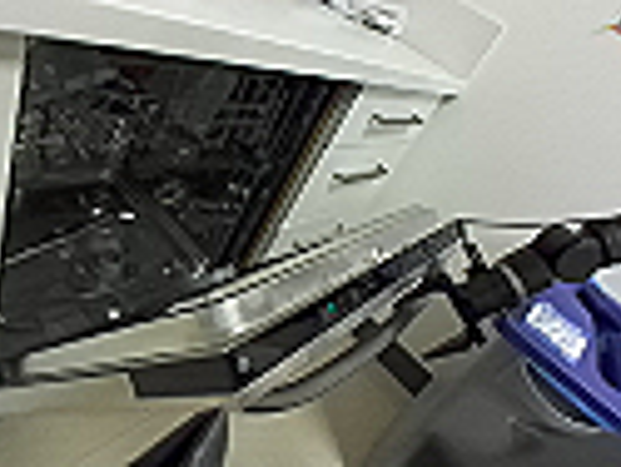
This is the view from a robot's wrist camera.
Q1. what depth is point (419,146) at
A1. 133.3 cm

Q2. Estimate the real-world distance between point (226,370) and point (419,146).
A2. 109.7 cm

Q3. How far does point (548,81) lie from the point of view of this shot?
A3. 114.0 cm

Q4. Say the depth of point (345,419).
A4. 133.5 cm

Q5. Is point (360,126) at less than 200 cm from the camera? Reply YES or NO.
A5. YES

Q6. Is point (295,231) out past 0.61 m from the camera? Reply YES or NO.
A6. YES

